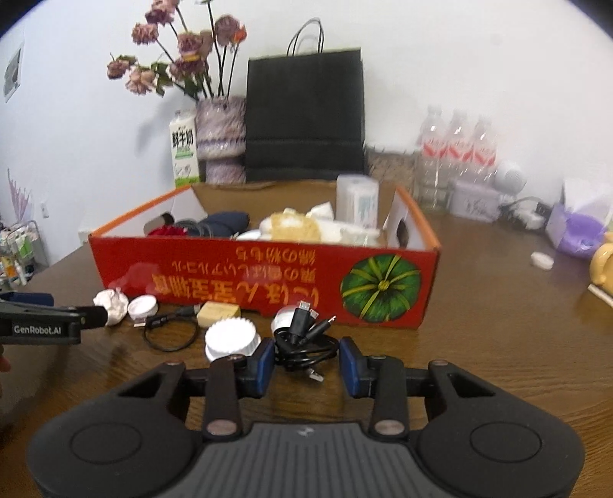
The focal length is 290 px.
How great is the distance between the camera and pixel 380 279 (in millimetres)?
203

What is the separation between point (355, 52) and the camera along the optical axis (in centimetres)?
42.5

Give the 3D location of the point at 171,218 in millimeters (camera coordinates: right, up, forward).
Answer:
(-197, 84, 371)

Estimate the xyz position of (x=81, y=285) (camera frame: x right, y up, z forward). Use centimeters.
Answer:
(-30.4, -1.2, 29.3)

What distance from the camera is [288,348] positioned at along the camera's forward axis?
5.80 inches

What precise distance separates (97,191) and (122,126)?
1.042ft

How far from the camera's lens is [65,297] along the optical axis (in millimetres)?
268

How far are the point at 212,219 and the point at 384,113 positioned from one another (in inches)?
18.81

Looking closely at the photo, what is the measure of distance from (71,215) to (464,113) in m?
1.59

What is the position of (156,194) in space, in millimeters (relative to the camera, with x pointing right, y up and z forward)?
(-510, 277, 837)

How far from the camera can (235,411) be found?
0.06m

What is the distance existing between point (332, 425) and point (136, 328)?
231mm

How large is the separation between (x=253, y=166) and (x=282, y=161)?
0.07m

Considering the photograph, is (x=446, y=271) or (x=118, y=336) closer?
(x=118, y=336)

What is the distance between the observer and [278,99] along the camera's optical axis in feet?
1.72

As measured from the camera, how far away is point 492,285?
28.4cm

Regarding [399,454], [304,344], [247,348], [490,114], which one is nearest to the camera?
[399,454]

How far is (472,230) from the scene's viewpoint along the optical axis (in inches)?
17.51

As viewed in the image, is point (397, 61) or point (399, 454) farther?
point (397, 61)

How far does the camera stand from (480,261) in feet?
1.10

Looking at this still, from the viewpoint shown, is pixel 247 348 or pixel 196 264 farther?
pixel 196 264

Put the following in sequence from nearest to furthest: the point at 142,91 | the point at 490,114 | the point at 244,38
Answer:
the point at 244,38
the point at 142,91
the point at 490,114

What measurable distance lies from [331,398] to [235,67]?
0.78 meters
